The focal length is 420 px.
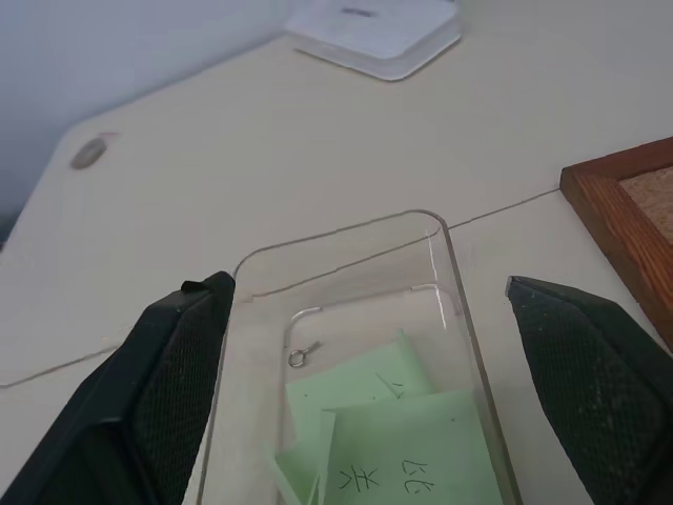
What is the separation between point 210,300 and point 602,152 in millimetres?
245

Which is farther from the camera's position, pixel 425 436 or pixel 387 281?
pixel 387 281

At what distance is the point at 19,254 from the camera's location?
0.42m

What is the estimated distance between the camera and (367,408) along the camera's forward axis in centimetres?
17.1

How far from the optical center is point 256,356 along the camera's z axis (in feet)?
0.72

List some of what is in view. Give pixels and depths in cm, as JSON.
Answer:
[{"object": "green note", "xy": [394, 443], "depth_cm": 16.0}]

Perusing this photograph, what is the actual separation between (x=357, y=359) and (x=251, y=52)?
1.617 ft

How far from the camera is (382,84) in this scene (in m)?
0.37

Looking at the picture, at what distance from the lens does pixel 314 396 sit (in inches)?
7.53

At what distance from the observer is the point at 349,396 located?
0.18 metres

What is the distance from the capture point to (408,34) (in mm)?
361

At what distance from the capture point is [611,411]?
65 mm

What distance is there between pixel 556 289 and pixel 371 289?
0.487ft

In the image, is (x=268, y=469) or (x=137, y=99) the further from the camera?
(x=137, y=99)

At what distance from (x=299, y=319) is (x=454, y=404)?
0.312 ft

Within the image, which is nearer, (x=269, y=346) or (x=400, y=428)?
(x=400, y=428)

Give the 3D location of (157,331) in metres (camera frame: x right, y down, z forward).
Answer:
(-0.030, 0.012, 0.070)

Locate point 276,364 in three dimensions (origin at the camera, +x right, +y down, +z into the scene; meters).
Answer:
(-0.031, 0.053, 0.213)
